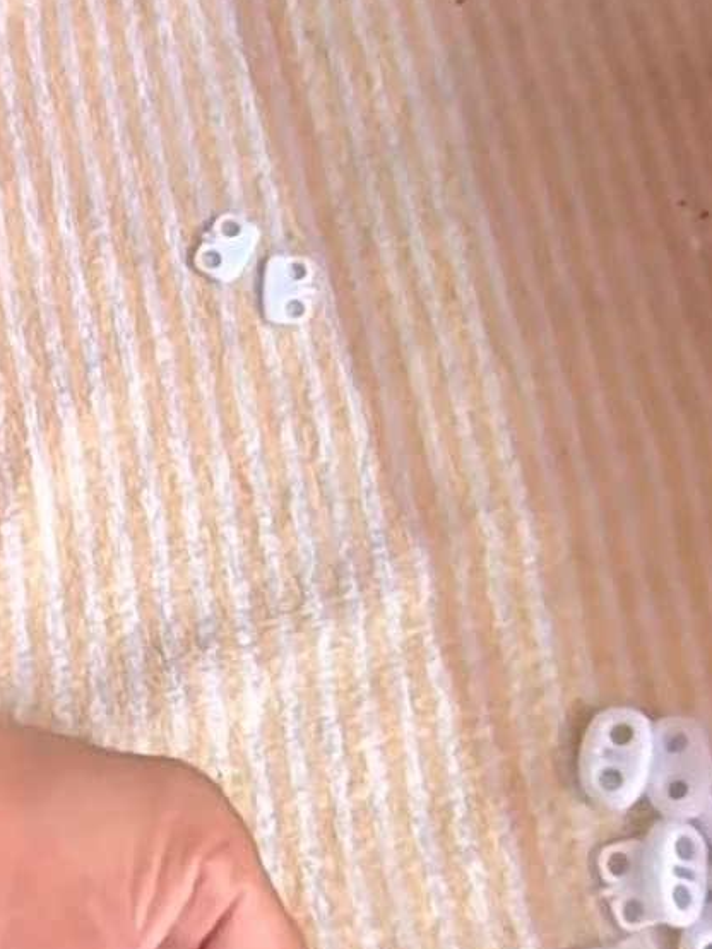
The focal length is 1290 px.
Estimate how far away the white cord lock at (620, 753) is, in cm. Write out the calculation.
Endpoints: (617, 706), (617, 813)
Physical span ≈ 2.4 cm
Apparent span = 813 - 706 = 107 px
Depth = focal length × physical span / apparent span = 1290 × 2.4 / 107 = 28.9 cm
